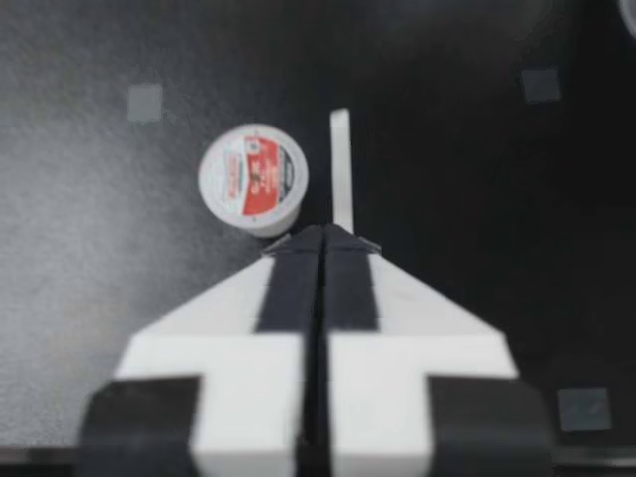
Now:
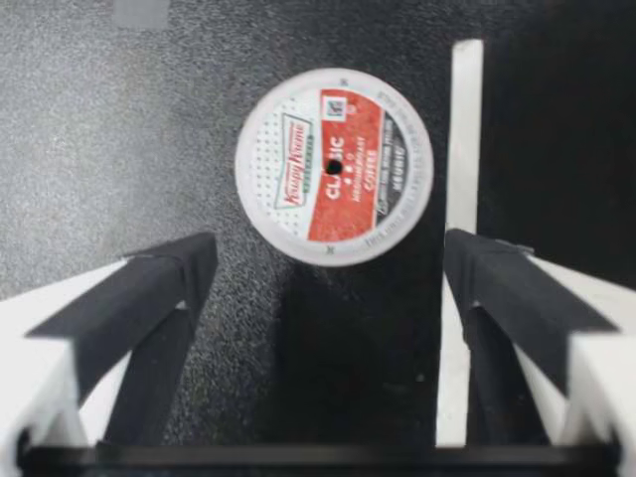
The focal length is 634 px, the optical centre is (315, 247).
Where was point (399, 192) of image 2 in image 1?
[290, 186]
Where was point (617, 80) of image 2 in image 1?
[427, 124]
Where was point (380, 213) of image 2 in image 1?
[280, 197]
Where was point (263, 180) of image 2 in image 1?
[215, 187]
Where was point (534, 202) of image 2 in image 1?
[384, 198]
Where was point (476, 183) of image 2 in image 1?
[349, 190]
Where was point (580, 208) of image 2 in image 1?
[413, 199]
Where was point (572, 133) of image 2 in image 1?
[404, 156]
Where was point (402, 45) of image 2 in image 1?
[299, 116]
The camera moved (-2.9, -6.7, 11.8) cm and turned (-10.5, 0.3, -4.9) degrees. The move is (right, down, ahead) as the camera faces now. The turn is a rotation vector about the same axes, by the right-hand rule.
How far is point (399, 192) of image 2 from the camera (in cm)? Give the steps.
Match in image 1: (290, 186)
Lens distortion: small
With the camera's turn undone = (290, 186) rotated by (10.5, -0.3, 4.9) degrees = (296, 63)
Disparity in y = 63 − 192 = -129 px
Pixels from centre = 63 − 247 = -184 px
Depth = (focal length × move down − pixels from centre × move ahead) ÷ disparity = (634 × (-6.7) − (-184) × 11.8) ÷ (-129) = (-4247.8 − (-2171.2)) ÷ (-129) = -2076.6 ÷ (-129) = 16.1 cm
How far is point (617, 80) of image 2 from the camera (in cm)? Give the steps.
Match in image 1: (427, 124)
Lens distortion: small
With the camera's turn undone = (427, 124) rotated by (10.5, -0.3, 4.9) degrees = (445, 9)
Disparity in x = 445 − 617 = -172 px
Pixels from centre = 445 − 315 = 130 px
Depth = (focal length × move right − pixels from centre × move ahead) ÷ disparity = (634 × (-2.9) − 130 × 11.8) ÷ (-172) = (-1838.6 − 1534) ÷ (-172) = -3372.6 ÷ (-172) = 19.6 cm
